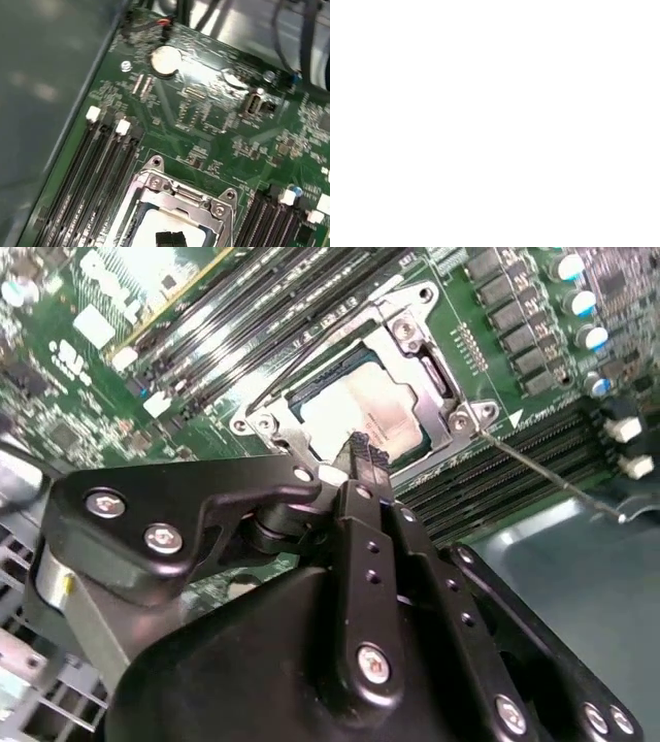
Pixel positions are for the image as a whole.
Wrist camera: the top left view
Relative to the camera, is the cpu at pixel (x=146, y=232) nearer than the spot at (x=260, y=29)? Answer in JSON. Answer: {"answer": true}
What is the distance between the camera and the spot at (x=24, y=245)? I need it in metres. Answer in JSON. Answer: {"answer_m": 0.18}
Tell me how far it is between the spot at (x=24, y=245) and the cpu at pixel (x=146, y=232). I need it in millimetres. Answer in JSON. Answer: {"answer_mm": 82}
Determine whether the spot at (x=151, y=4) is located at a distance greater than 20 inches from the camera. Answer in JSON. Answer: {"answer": false}
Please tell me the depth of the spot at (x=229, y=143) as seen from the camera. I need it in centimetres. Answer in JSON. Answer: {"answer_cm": 20}
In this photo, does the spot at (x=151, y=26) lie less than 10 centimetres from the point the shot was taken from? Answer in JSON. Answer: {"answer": false}
